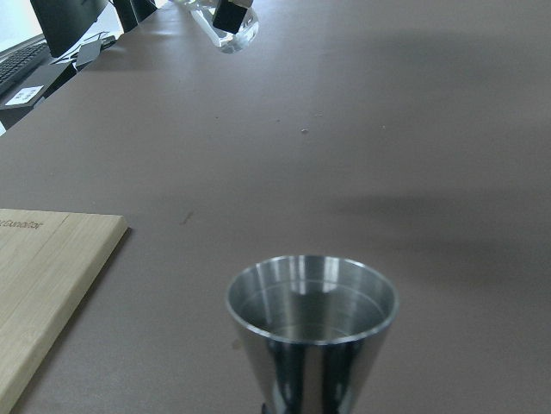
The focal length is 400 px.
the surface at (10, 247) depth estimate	0.399 meters.
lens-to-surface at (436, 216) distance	0.393 meters.
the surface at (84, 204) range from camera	0.467 meters.
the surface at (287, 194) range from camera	0.442 meters.
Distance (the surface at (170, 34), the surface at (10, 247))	0.678 meters.
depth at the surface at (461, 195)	0.411 meters.
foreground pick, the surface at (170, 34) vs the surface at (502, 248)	The surface at (502, 248).
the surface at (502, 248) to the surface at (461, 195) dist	0.077 meters.
